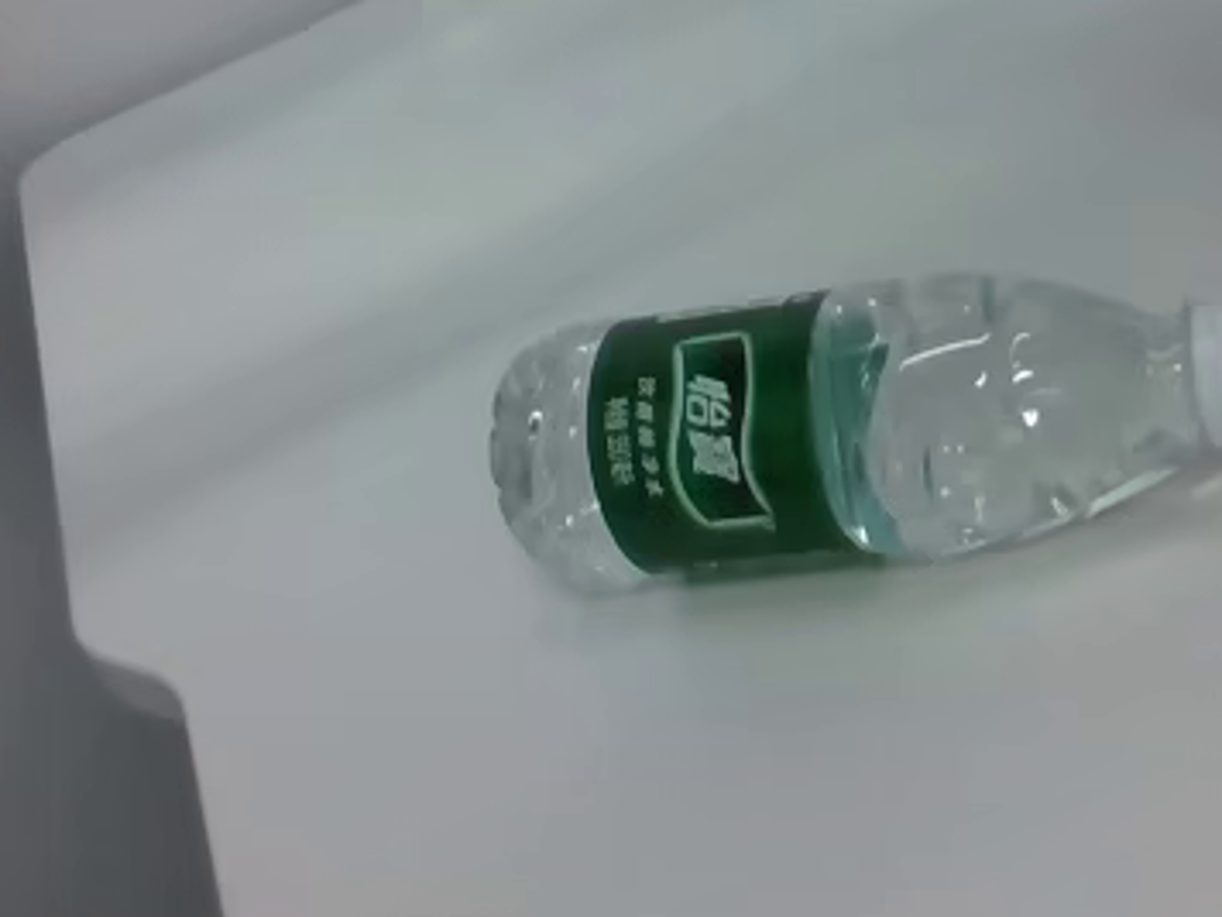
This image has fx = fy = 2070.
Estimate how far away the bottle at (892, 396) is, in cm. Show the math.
Actual span: about 6.0 cm
Opposite edges: (882, 284), (908, 558)
Span in pixels = sqrt((908 - 882)^2 + (558 - 284)^2) = 275 px
Depth = focal length * actual span / span in pixels = 2070 * 6.0 / 275 = 45.2 cm
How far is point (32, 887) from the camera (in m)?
1.049
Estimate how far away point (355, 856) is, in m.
0.445
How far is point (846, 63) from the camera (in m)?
0.700
